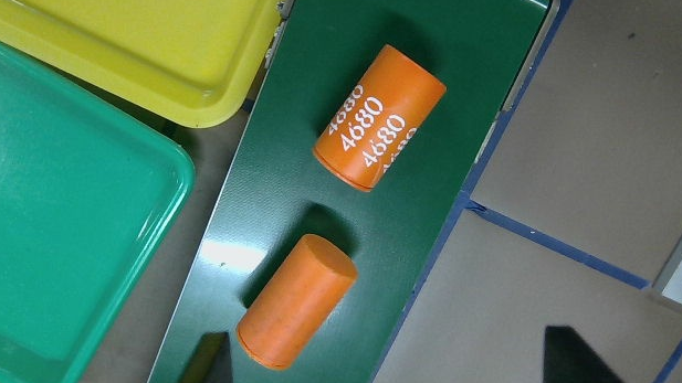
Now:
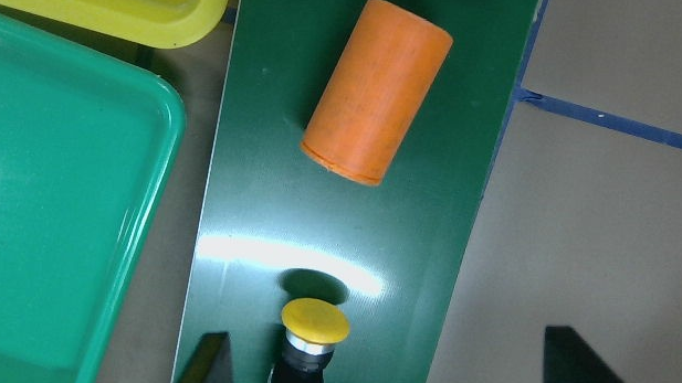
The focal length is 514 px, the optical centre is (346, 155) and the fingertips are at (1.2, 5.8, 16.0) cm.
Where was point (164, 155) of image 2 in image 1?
[173, 206]
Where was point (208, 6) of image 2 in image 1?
[229, 100]
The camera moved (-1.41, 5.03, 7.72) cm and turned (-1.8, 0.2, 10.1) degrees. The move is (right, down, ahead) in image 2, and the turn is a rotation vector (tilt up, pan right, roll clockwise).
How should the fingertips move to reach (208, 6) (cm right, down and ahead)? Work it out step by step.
Match in image 1: (229, 100)
Lens distortion: small
With the camera's turn undone = (229, 100) rotated by (1.8, -0.2, -10.1) degrees = (217, 105)
Parallax in y = 105 − 6 = 99 px
Pixels from centre = 105 − 155 = -50 px
Depth = (focal length × move down − pixels from centre × move ahead) ÷ parallax = (514 × 5.03 − (-50) × 7.72) ÷ 99 = (2585.42 − (-386)) ÷ 99 = 2971.42 ÷ 99 = 30.0 cm
Right of the camera = (x − centre x) × depth ÷ focal length = (208 − 346) × 30.0 ÷ 514 = -8.1 cm
Down from the camera = (y − centre y) × depth ÷ focal length = (6 − 155) × 30.0 ÷ 514 = -8.7 cm
Offset = (right, down, depth) − fingertips = (-8.1, -8.7, 30.0) − (1.2, 5.8, 16.0) = (-9.3, -14.5, 14.0) cm
Between the fingers? no
